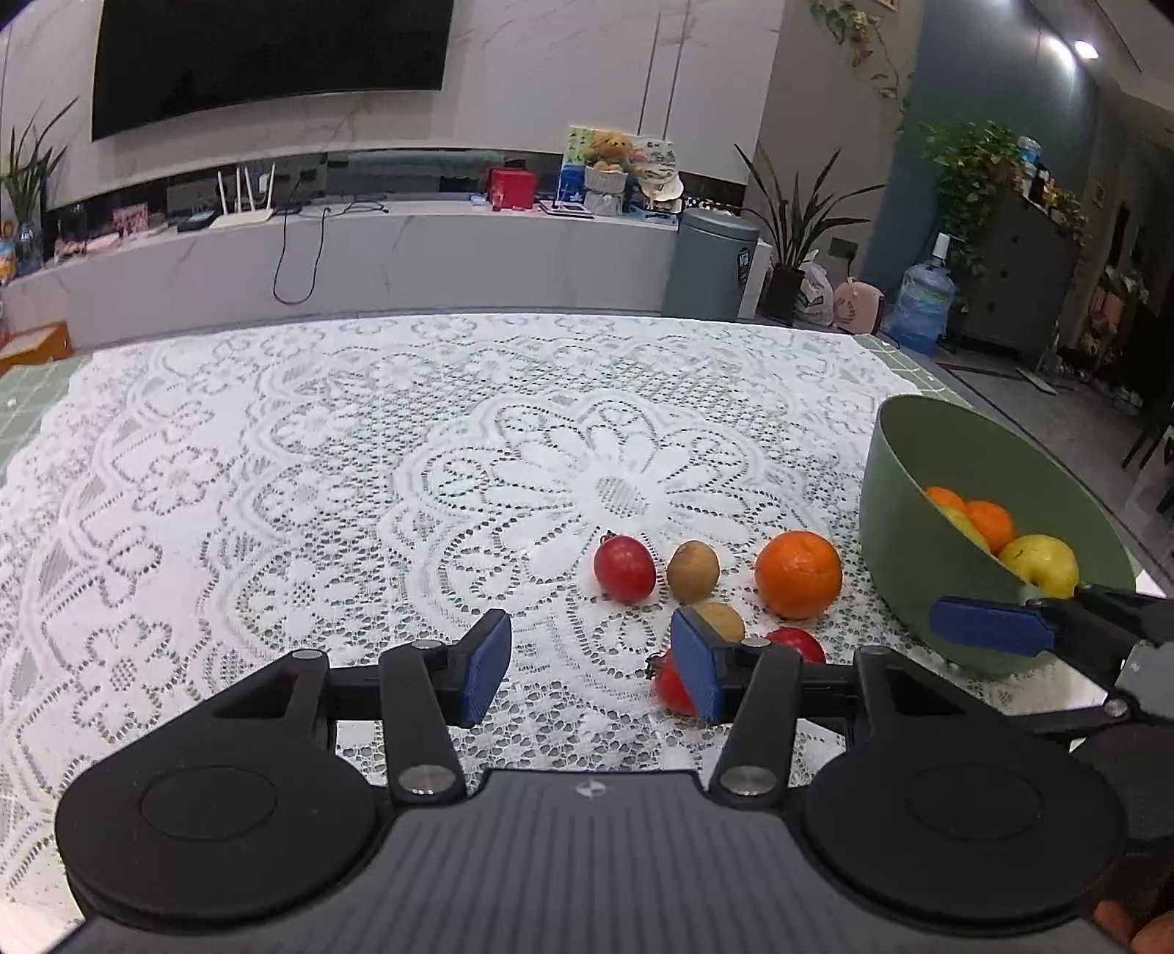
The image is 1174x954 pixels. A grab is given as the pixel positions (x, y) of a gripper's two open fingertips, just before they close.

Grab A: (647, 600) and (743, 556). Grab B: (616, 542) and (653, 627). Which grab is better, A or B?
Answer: B

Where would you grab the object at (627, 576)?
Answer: [[551, 597], [658, 548]]

